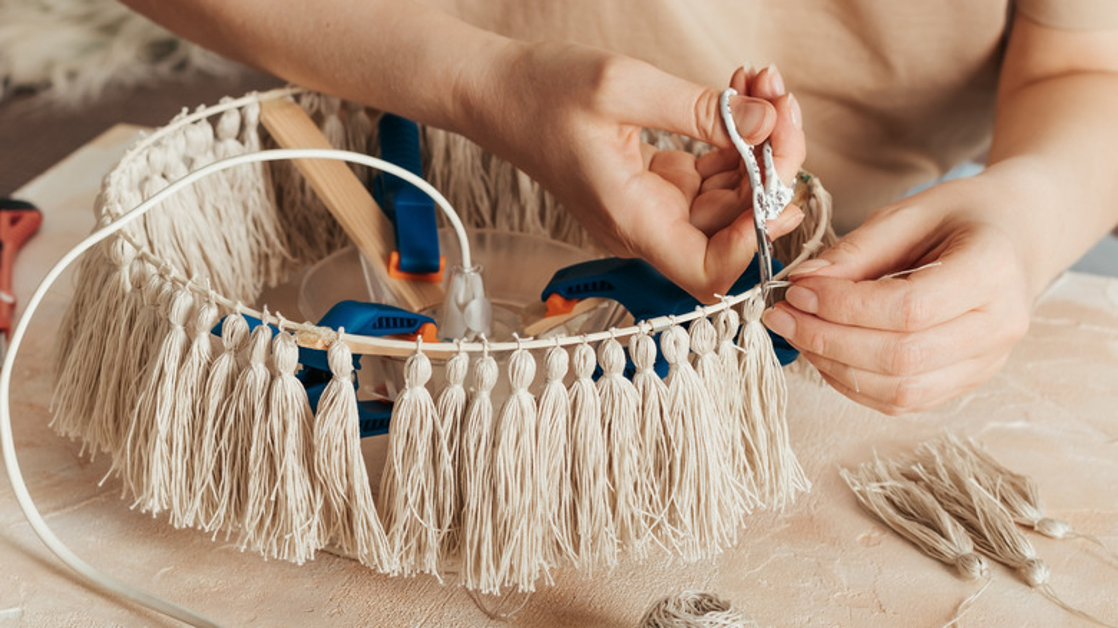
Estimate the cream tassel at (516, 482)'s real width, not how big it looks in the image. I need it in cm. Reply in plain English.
The physical width of the cream tassel at (516, 482) comes out to 2.3 centimeters.
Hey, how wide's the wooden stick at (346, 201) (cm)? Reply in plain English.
The breadth of the wooden stick at (346, 201) is about 2.2 centimeters.
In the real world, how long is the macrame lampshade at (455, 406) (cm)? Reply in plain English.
In real life, the macrame lampshade at (455, 406) is about 31.9 centimeters long.
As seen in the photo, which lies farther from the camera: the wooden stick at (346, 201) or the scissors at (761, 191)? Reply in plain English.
In terms of distance to the camera, between the wooden stick at (346, 201) and the scissors at (761, 191) the larger belongs to the wooden stick.
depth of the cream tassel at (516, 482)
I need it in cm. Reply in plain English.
The estimated depth of the cream tassel at (516, 482) from the camera is 68.4 centimeters.
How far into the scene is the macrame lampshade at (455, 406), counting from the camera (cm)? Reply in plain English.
In this image, the depth of the macrame lampshade at (455, 406) is roughly 68.3 centimeters.
